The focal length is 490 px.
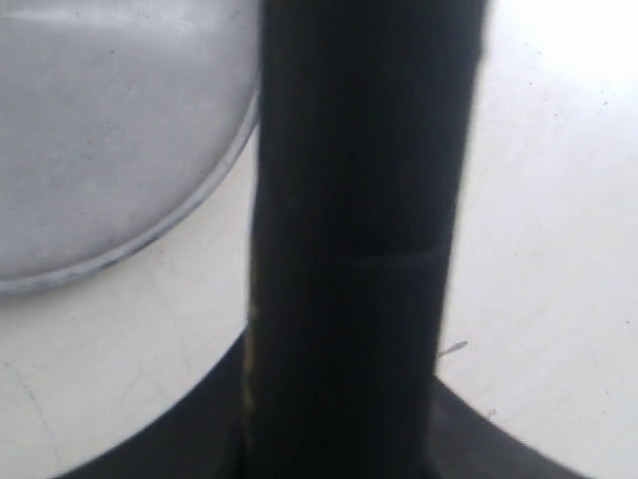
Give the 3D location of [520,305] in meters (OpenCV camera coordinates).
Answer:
(0.090, 0.039, 0.217)

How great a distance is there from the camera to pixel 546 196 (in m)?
0.223

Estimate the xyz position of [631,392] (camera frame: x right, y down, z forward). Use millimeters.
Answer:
(143, 80, 225)

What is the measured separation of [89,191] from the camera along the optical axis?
0.598ft

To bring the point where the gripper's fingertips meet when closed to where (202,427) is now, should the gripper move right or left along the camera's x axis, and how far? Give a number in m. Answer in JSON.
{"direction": "left", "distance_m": 0.017}

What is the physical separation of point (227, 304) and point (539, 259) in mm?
138

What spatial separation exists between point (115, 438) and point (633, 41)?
0.933 feet

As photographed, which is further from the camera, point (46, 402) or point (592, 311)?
point (592, 311)

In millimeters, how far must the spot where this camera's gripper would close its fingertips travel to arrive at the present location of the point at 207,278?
85

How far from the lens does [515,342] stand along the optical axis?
0.215 metres

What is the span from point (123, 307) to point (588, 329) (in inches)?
7.83

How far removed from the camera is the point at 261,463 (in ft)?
0.198

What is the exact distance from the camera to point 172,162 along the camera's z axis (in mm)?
187

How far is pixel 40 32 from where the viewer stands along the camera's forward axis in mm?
183

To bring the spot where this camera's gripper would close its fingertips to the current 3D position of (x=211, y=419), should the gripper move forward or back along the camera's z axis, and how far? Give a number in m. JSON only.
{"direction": "back", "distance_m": 0.050}

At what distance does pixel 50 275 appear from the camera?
0.165 metres

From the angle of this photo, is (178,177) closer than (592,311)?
Yes

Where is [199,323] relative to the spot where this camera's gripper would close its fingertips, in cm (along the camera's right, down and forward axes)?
(-4.7, 0.9, 7.0)

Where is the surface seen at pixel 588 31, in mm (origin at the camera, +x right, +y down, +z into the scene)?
(127, -87, 232)

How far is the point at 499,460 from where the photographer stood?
0.204 feet

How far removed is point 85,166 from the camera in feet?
0.601

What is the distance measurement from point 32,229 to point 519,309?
0.650ft

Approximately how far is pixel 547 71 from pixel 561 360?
5.12 inches

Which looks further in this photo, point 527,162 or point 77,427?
point 527,162

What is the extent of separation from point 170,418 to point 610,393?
222mm
